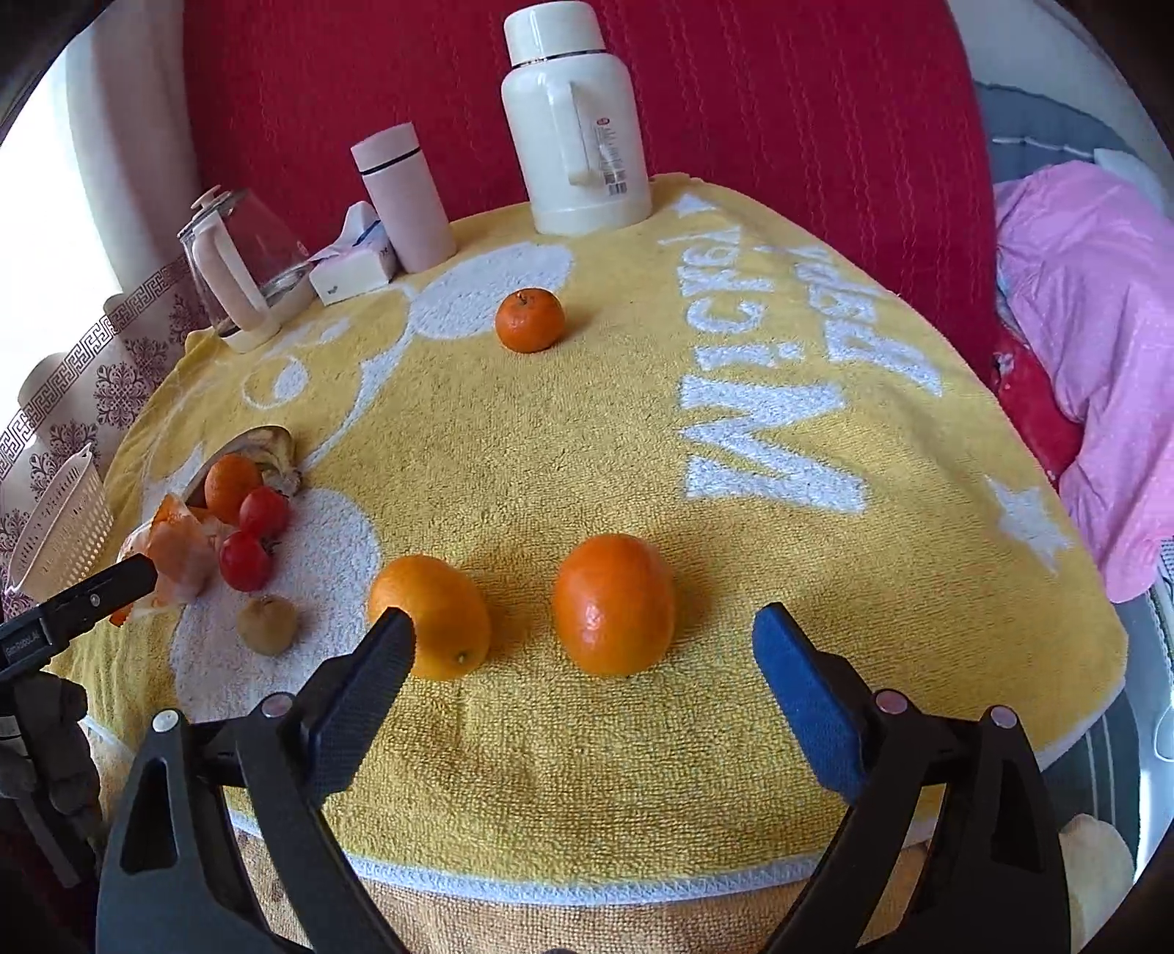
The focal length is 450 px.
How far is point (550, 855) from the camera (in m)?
0.092
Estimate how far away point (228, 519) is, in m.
0.200
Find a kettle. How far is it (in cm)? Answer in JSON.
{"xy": [250, 266], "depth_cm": 37.2}
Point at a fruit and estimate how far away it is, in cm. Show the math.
Position in the image: (613, 588)
Edge pixels: (607, 534), (620, 676)
Size in pixels = √((620 - 607)² + (676 - 534)²) = 143 px
Actual size ≈ 4.0 cm
Depth = focal length · actual size / size in pixels = 450 · 4.0 / 143 = 12.6 cm
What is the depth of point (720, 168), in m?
0.622
